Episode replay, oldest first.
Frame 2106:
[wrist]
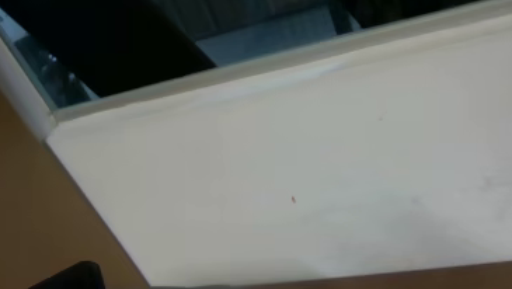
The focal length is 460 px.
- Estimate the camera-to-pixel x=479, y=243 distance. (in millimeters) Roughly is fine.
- 625mm
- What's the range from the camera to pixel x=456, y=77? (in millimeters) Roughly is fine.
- 507mm
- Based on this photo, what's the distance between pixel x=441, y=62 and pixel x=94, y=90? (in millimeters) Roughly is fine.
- 508mm
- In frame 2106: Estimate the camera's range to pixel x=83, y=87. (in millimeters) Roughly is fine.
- 730mm
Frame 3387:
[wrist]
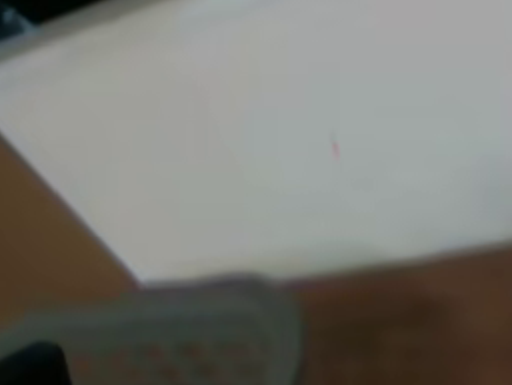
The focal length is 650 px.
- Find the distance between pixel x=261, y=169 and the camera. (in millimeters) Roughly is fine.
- 695mm
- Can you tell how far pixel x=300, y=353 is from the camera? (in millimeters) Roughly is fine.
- 351mm
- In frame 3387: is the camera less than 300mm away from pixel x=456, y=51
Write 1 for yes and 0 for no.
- 0
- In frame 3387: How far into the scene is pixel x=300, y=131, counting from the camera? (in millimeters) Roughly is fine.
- 647mm
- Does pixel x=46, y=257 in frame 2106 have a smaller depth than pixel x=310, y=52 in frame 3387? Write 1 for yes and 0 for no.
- 0
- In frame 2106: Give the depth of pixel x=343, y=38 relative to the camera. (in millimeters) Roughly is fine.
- 561mm
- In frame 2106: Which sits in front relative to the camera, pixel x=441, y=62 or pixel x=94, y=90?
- Pixel x=441, y=62
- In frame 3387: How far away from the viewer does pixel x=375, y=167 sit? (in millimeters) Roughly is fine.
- 651mm
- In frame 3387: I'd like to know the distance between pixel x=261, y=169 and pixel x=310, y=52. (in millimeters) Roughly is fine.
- 157mm
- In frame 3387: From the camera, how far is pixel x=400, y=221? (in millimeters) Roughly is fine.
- 692mm
